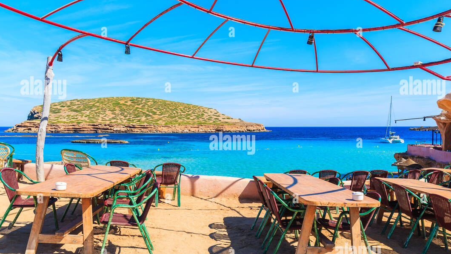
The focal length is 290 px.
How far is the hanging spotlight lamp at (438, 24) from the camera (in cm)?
421.1
